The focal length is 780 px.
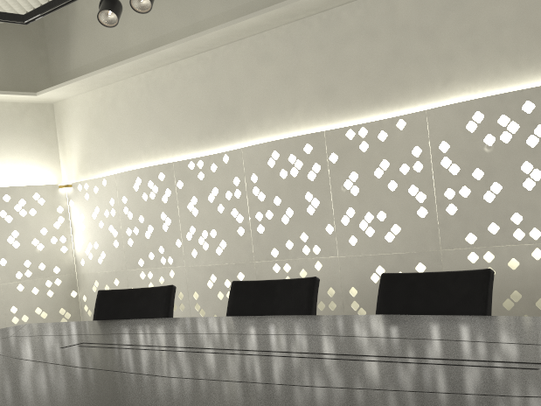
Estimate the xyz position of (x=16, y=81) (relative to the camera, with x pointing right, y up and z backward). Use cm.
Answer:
(-182, 86, -555)

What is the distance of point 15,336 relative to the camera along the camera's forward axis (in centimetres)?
288

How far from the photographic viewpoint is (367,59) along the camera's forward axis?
12.8 feet

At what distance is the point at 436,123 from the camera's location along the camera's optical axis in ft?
11.7

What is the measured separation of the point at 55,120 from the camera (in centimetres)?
576

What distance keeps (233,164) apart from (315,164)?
23.7 inches

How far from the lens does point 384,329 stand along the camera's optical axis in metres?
2.09

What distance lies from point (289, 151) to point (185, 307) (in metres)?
1.30

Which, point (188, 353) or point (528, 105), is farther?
point (528, 105)

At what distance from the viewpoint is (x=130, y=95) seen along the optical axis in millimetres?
5151

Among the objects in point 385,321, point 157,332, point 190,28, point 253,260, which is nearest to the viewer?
point 385,321

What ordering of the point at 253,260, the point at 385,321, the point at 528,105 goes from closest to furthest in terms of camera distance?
the point at 385,321, the point at 528,105, the point at 253,260

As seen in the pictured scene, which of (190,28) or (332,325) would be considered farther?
(190,28)

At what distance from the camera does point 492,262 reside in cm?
345

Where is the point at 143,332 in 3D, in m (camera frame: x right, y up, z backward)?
(-0.43, -0.44, -2.59)

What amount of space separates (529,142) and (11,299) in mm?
3515

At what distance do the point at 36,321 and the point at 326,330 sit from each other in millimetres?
3619

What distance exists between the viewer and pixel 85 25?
17.8 feet

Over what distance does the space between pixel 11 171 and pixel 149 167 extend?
1170mm

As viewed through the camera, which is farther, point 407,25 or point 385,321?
point 407,25

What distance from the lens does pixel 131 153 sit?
518 centimetres

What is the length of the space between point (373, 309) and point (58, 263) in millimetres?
2606

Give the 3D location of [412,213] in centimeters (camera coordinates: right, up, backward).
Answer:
(67, -5, -368)
